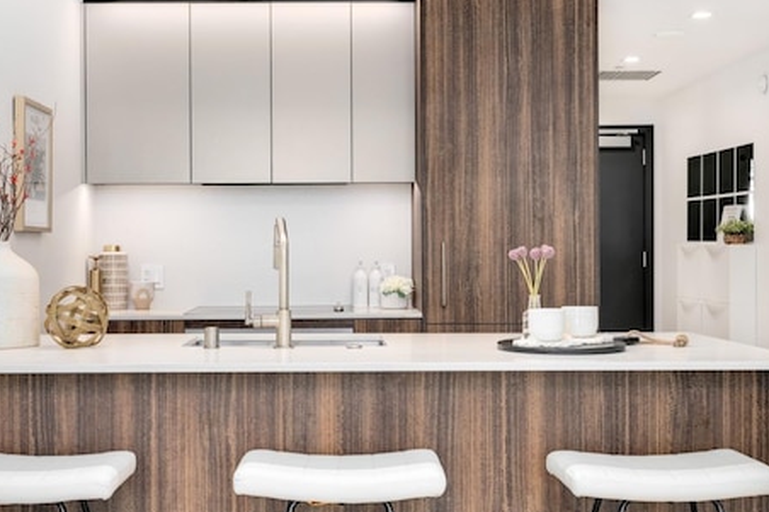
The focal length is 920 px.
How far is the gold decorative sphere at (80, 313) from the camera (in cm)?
282.0
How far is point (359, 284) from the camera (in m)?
4.79
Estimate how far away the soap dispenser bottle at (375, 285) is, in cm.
475.2
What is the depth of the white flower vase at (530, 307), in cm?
281.2
